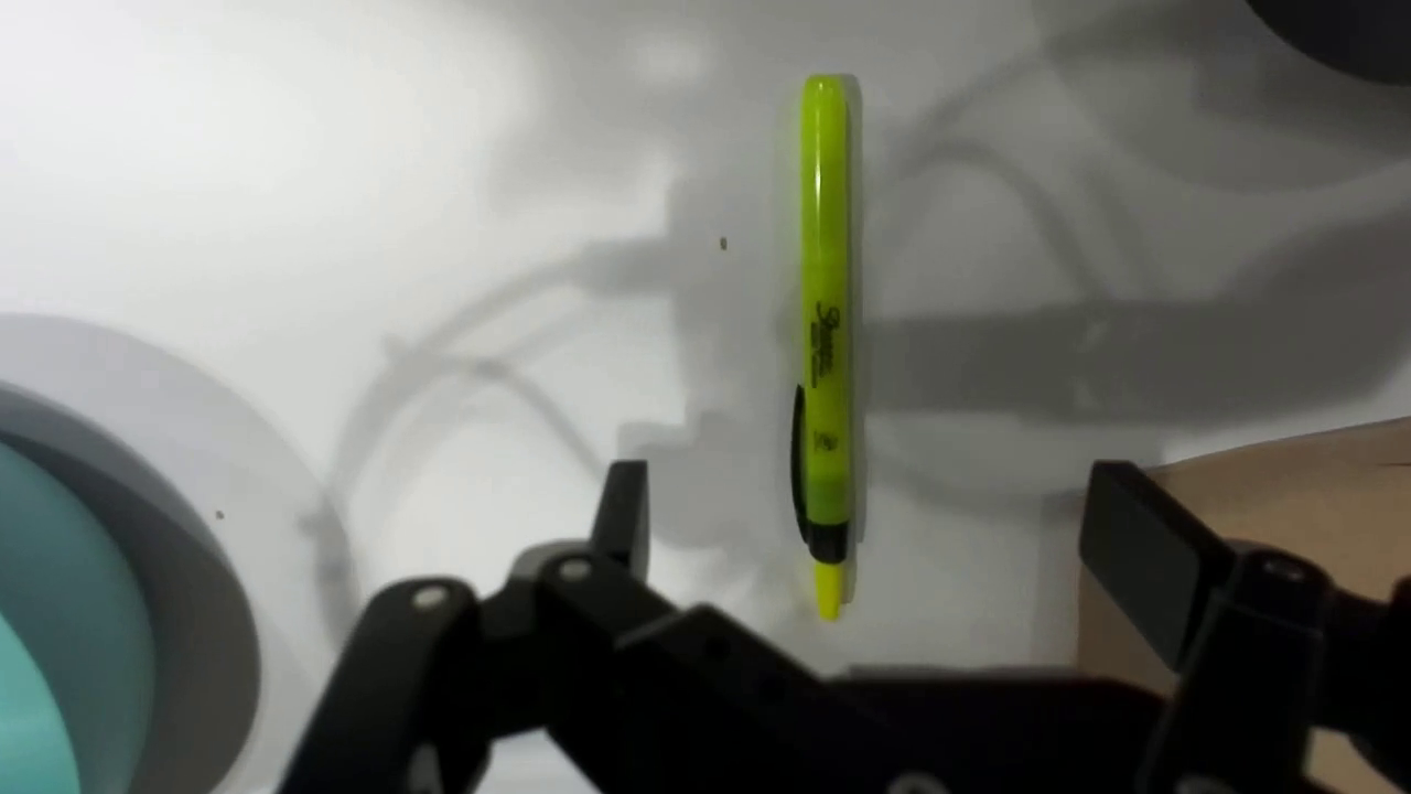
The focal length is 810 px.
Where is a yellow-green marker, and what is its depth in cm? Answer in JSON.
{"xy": [825, 393], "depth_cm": 22.7}
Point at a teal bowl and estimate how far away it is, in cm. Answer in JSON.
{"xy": [71, 593], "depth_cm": 20.1}
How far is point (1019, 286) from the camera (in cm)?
22.8
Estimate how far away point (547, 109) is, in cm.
21.2
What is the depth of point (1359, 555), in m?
0.25
